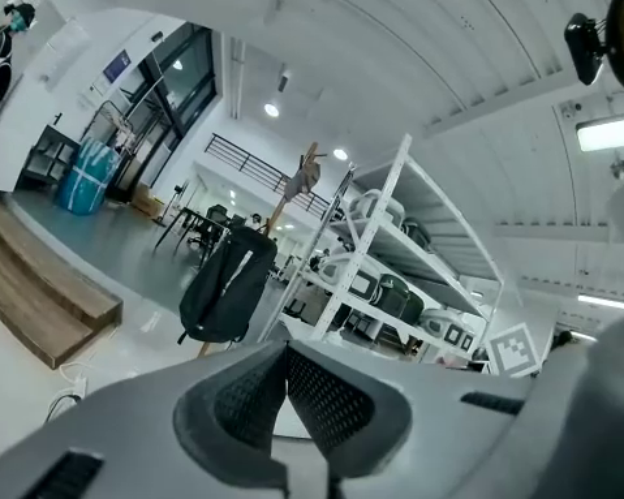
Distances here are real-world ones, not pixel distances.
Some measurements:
How much distance lies between the spot at [233, 73] and the spot at [371, 164], point to point? No need to be exact. Say it as you would aloud. -> Eighteen feet
Give the depth of the spot at [450, 222] relative to the camera. No need to be exact. Say it as you would aloud. -> Four feet
From the camera, how far is the spot at [233, 73]? No need to be exact. Say it as you would aloud. -> Thirteen feet
Which is the more faraway one, the spot at [106, 213] or the spot at [147, 154]? -> The spot at [147, 154]
Distance of the spot at [162, 246] from the lens? No need to be exact. Say it as you would aloud. -> Eight feet
From where this photo was taken, how far away is the spot at [371, 164]? No need to be exact. Say it as you would aloud. -> Four feet
how far is it the spot at [147, 154] to the spot at [227, 246]
No need to be exact. Say it as you would aloud. -> Sixteen feet
what is distance of the spot at [227, 246] to the camera
No need to be exact. Say it as you would aloud. -> Three feet
